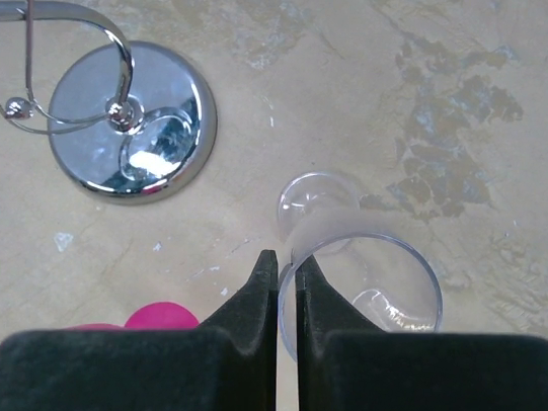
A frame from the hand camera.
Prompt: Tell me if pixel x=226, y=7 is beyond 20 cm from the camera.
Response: yes

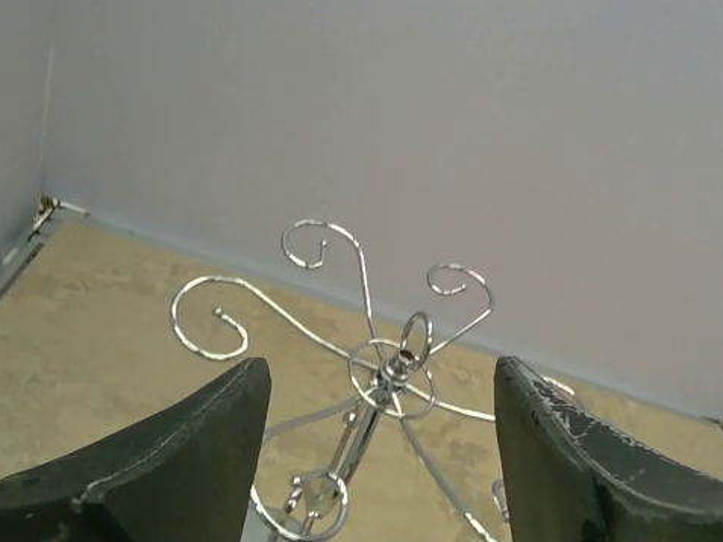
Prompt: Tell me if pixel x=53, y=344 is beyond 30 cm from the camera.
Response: yes

